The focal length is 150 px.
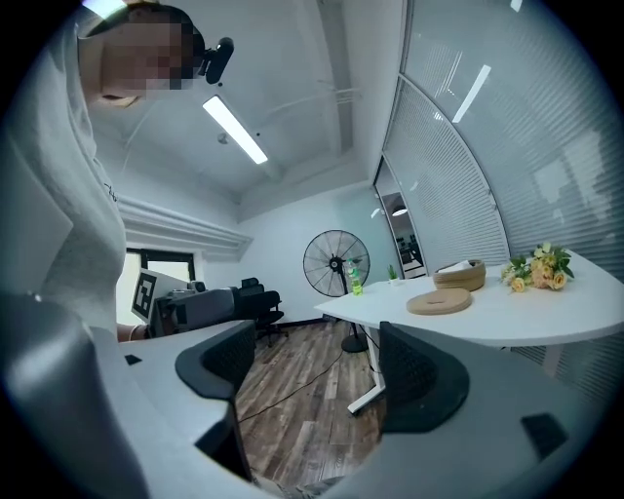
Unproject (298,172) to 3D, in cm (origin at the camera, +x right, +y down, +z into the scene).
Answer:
(-31.9, -173.5, 304.1)

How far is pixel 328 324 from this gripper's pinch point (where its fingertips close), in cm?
271.7

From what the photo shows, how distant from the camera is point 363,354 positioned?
135.8 cm

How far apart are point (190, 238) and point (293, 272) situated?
1925 millimetres

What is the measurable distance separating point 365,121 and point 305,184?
1639 mm

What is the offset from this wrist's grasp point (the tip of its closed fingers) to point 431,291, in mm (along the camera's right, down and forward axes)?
(462, 108, 361)

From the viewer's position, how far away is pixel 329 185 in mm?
2831

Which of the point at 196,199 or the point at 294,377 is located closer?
the point at 294,377

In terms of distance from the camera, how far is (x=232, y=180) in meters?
2.845

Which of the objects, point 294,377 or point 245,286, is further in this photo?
point 245,286

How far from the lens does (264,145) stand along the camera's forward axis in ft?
7.470

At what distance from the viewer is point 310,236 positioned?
2.773 meters

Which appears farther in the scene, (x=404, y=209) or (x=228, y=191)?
(x=228, y=191)

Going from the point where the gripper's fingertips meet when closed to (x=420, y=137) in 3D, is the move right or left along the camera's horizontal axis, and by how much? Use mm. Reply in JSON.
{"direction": "right", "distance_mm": 942}

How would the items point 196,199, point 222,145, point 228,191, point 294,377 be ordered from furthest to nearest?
point 228,191, point 196,199, point 222,145, point 294,377

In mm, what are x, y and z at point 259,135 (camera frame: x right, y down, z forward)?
(-913, -1958, 2075)

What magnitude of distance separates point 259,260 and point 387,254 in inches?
98.30

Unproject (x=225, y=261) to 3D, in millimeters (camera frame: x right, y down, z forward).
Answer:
(-1810, 241, 2788)

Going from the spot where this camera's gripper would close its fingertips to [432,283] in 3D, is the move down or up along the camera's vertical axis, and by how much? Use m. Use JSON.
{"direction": "down", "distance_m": 0.114}

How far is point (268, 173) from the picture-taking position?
277.2cm

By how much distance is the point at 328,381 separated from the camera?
3.508ft

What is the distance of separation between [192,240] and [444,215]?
3.325 metres

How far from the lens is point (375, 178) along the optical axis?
237.9 cm

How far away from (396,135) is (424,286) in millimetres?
1620

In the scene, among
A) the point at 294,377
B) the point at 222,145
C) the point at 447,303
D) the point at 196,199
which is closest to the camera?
the point at 447,303

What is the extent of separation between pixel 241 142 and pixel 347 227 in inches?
84.04

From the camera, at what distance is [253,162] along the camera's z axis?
256.6cm
